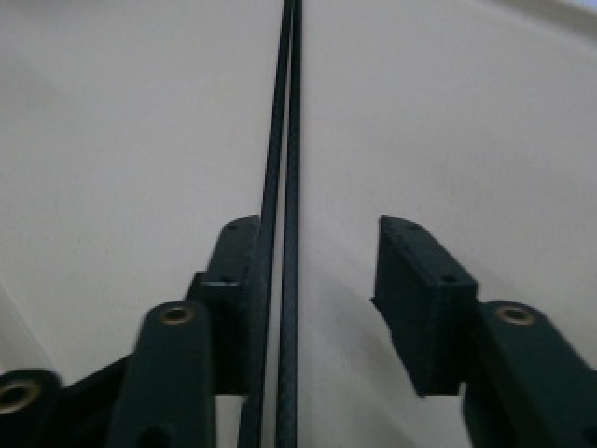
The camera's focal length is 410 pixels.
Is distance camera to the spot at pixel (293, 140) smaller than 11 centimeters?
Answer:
no
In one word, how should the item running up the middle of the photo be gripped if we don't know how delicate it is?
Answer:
Gently
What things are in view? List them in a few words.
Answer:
Two long thin strips, gripper jaws, a plain surface
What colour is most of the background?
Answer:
Off-white
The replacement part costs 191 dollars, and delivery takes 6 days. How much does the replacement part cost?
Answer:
The replacement part costs 191 dollars.
